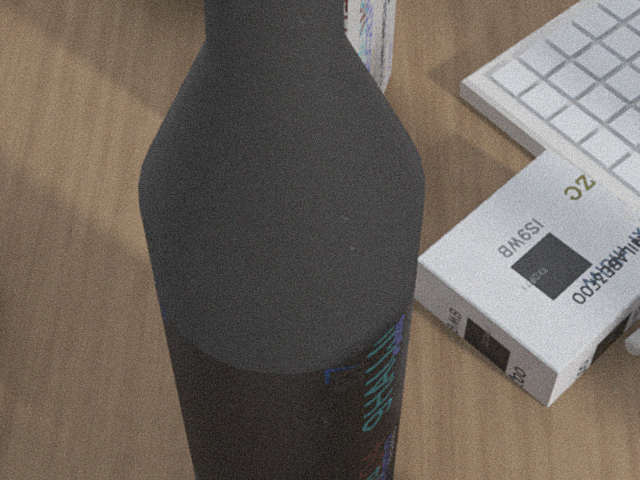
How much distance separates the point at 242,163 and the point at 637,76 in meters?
0.342

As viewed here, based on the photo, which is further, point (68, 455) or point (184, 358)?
point (68, 455)

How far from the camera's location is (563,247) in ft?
1.627

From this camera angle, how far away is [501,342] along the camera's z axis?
1.580 feet

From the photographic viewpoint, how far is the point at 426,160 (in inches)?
22.09

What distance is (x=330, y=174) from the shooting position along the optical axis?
11.04 inches

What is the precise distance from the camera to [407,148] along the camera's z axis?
0.308m

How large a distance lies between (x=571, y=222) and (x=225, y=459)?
198mm

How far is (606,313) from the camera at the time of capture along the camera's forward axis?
477mm

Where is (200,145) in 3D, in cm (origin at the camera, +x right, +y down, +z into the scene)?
(-2.8, -2.2, 28.1)

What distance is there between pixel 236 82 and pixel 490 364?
263 mm

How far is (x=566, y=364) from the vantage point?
464mm

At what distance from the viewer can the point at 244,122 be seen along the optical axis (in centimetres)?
27.1

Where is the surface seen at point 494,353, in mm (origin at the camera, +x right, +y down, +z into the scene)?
(71, 46, 491)

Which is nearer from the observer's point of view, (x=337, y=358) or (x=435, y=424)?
(x=337, y=358)

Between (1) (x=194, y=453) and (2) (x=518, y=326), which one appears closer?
(1) (x=194, y=453)

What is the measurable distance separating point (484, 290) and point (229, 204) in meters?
0.220

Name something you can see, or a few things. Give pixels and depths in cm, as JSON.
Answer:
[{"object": "box", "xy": [538, 275], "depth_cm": 48.8}]
